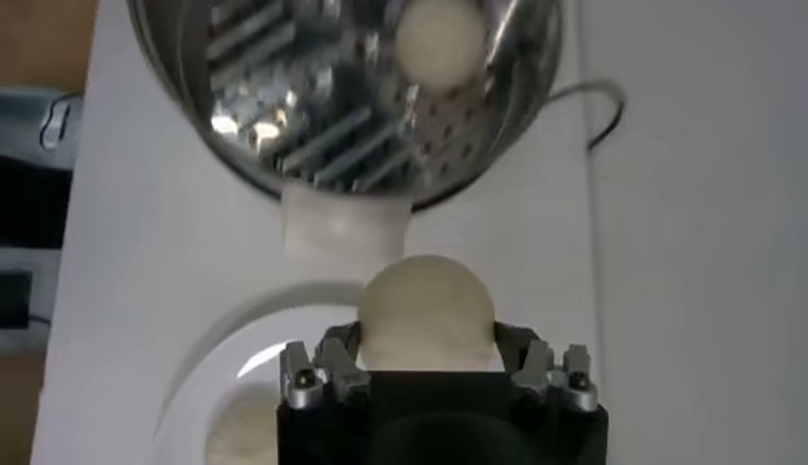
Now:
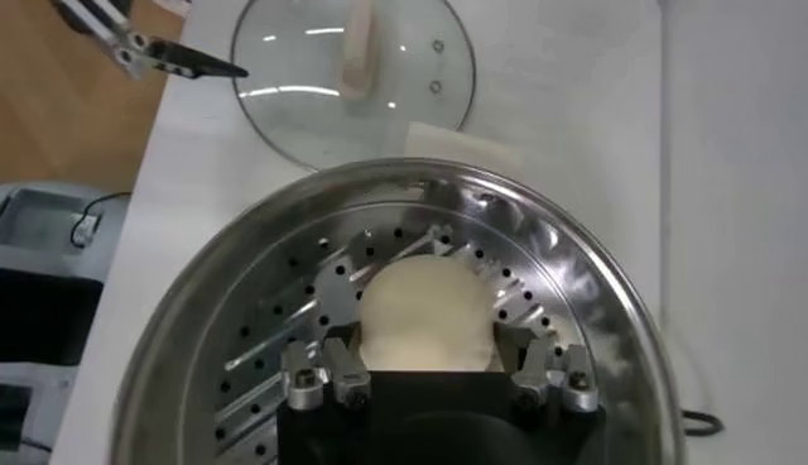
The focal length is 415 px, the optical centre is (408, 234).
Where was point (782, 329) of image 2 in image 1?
[666, 79]
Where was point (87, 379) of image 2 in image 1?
[92, 138]
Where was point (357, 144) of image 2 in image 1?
out of view
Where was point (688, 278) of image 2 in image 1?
[589, 40]
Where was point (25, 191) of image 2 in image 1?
out of view
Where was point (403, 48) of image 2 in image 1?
out of view
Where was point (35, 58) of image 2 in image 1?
out of view
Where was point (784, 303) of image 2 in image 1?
[668, 60]
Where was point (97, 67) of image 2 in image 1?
out of view
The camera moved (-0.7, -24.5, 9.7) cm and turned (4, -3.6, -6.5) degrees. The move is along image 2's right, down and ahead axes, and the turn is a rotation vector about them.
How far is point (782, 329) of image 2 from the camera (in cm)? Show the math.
Match in image 1: (666, 79)
Lens distortion: small
Without the rotation = (666, 79) rotated by (-4, 3.6, 6.5) degrees = (712, 137)
Disparity in y = 137 - 329 = -192 px
Pixels from centre = 137 - 234 = -97 px
Depth = (focal length × move down - pixels from centre × move ahead) / disparity = (415 × (-24.5) - (-97) × 9.7) / (-192) = (-10167.5 - (-940.9)) / (-192) = -9226.6 / (-192) = 48.1 cm
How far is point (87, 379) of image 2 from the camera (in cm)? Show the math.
Match in image 1: (92, 138)
Lens distortion: small
Without the rotation = (92, 138) rotated by (-4, 3.6, 6.5) degrees = (146, 140)
Disparity in y = 140 - 379 = -239 px
Pixels from centre = 140 - 234 = -94 px
Depth = (focal length × move down - pixels from centre × move ahead) / disparity = (415 × (-24.5) - (-94) × 9.7) / (-239) = (-10167.5 - (-911.8)) / (-239) = -9255.7 / (-239) = 38.7 cm
